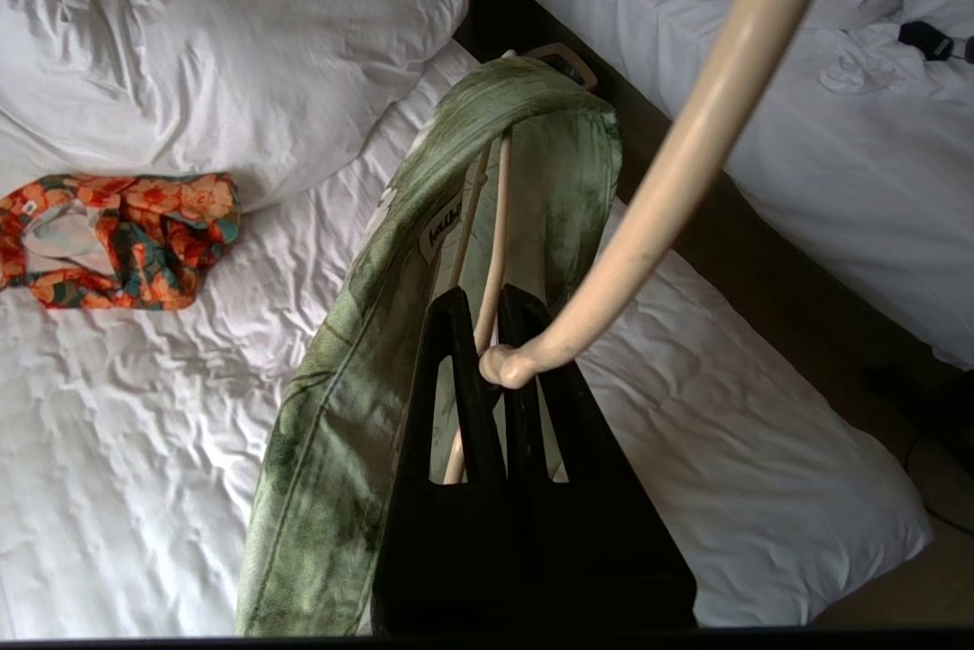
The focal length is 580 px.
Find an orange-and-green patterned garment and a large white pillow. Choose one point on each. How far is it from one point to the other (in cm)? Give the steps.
Orange-and-green patterned garment: at (113, 238), depth ≈ 94.4 cm
Large white pillow: at (154, 81), depth ≈ 94.5 cm
Offset in the image plane ≈ 26.6 cm
Depth offset = 94.5 − 94.4 = 0.1 cm
Distance = √(offset in the image plane² + depth offset²) = √(26.6² + 0.1²) = 26.6 cm
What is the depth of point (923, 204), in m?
1.058
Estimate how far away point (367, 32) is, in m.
1.090
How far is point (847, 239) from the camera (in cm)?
123.0
